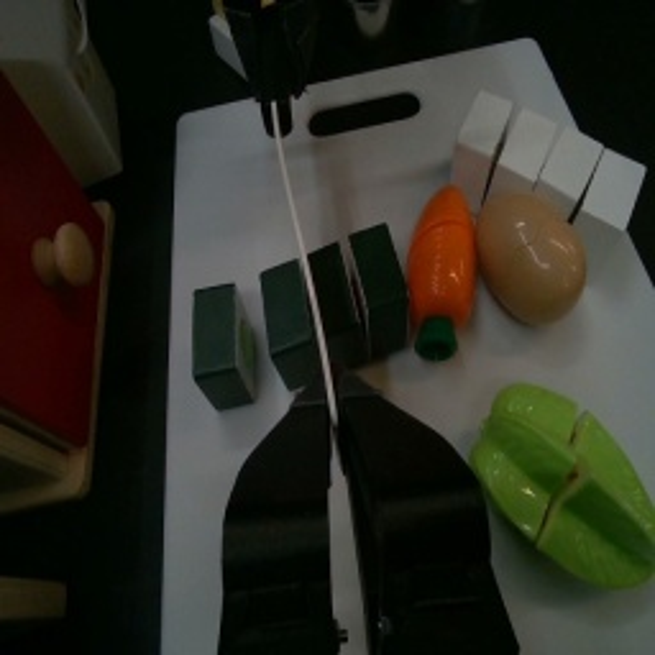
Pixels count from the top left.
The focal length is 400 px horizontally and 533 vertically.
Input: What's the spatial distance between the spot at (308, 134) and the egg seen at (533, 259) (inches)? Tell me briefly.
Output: They're about 6.7 inches apart.
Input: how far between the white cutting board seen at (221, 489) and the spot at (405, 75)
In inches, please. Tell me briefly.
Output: Close to 10.1 inches.
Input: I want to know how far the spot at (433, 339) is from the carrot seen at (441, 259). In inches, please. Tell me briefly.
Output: Close to 1.3 inches.
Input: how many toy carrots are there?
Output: just one
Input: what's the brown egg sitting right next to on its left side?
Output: the egg is next to the orange toy carrot.
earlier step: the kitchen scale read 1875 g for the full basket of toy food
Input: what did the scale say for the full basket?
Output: 1875 g
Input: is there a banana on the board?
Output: no
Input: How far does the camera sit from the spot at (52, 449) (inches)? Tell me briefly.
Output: Depth: 8.0 inches.
